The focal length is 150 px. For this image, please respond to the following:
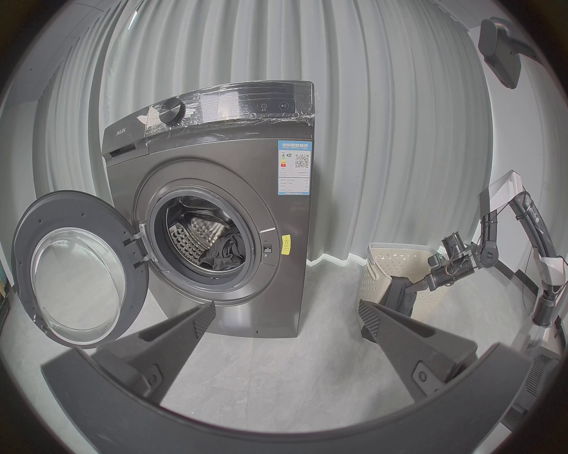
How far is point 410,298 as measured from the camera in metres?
0.423

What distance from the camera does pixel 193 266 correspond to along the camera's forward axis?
19.24 inches

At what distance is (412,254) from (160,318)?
1325 millimetres

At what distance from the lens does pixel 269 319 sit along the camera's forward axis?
492mm

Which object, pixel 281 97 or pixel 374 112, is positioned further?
pixel 374 112

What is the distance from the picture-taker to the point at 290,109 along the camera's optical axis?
24.3cm

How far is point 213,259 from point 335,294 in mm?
661

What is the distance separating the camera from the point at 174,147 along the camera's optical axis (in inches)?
10.58

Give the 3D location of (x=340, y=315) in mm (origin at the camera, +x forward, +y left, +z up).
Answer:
(667, -278, -443)

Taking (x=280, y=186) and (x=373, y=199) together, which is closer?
(x=280, y=186)

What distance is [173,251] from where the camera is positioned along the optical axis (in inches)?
17.72

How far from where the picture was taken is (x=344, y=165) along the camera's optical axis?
0.845 m

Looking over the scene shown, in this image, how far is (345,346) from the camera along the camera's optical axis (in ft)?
1.685

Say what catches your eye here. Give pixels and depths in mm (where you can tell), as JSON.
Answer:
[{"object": "dark cloth", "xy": [224, 250], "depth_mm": 520}, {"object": "door", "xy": [76, 265]}]

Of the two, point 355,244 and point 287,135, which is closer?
point 287,135

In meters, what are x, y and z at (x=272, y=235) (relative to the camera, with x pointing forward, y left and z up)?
(0.364, 0.028, -0.022)

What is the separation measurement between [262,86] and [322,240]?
0.932 metres

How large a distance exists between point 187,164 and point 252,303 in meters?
0.436
